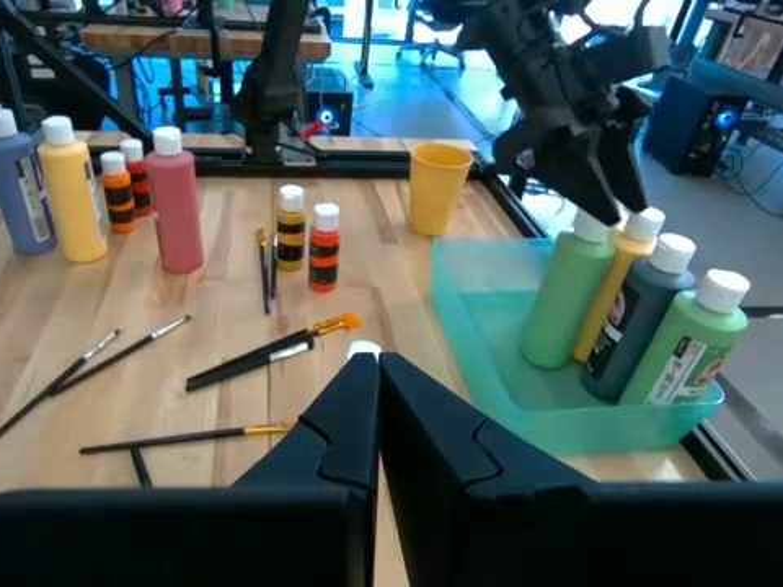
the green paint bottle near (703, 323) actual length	11.3 centimeters
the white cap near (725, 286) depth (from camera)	37.0 centimeters
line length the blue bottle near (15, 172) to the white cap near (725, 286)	66.0 centimeters
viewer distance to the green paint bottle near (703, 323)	37.6 centimeters
